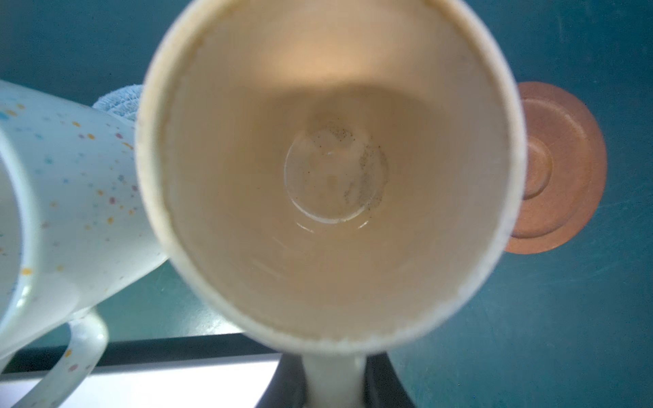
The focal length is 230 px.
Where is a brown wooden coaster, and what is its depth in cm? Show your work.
Position in the image: (558, 169)
Edges: (553, 248), (565, 91)
Size in the image = sqrt((565 - 553)**2 + (248 - 91)**2) = 157 px
Real size ~ 10.1 cm
Depth = focal length * real size / size in the image = 230 * 10.1 / 157 = 14.8 cm
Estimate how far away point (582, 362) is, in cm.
17.1
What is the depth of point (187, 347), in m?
0.163
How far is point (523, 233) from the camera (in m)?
0.158
